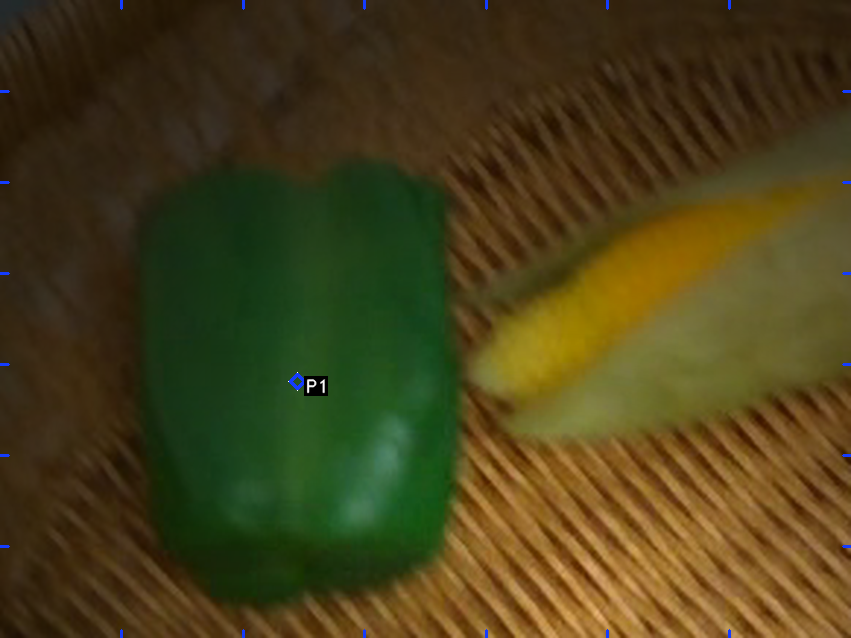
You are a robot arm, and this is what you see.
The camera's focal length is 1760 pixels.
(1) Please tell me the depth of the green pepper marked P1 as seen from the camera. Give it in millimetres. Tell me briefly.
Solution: The depth of the green pepper marked P1 is 314 millimeters.
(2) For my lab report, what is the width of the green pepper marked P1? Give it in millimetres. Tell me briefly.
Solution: Side to side, the width of the green pepper marked P1 is about 58 millimeters.
